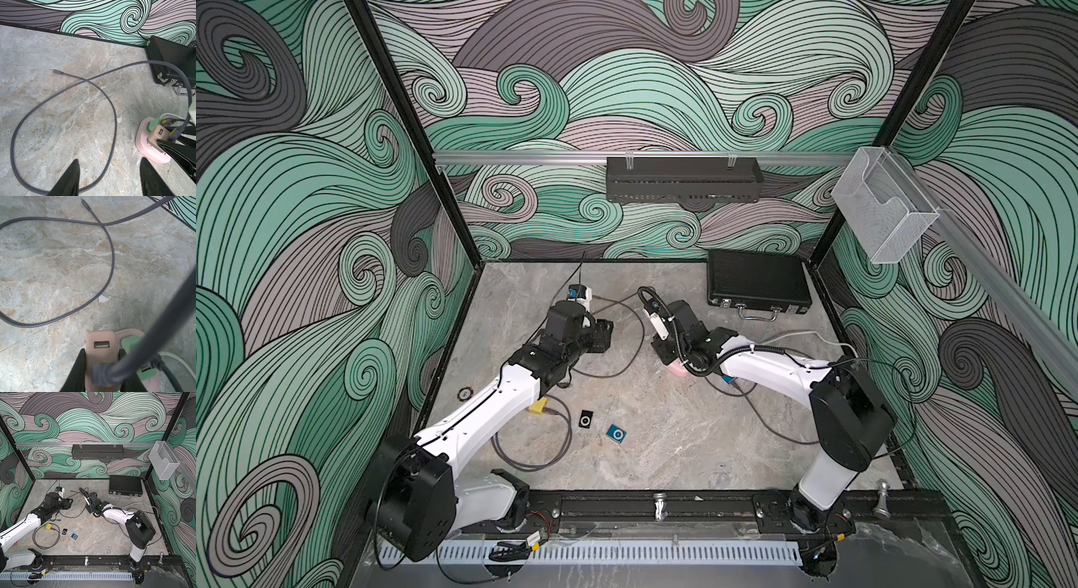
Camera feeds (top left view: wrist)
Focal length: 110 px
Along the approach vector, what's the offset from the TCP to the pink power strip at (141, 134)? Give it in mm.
Approx. 165 mm
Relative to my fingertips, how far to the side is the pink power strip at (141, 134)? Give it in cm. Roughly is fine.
8 cm right
